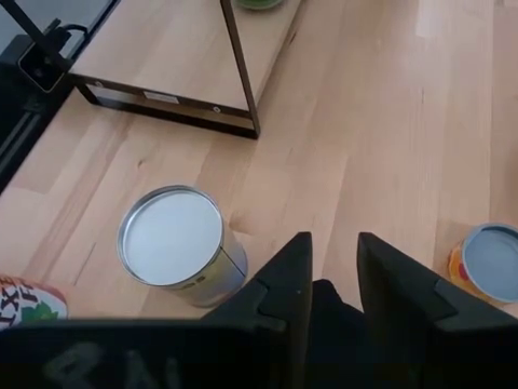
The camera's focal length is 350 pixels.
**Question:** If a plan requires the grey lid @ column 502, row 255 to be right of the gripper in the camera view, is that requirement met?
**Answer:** yes

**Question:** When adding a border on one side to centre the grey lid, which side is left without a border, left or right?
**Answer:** left

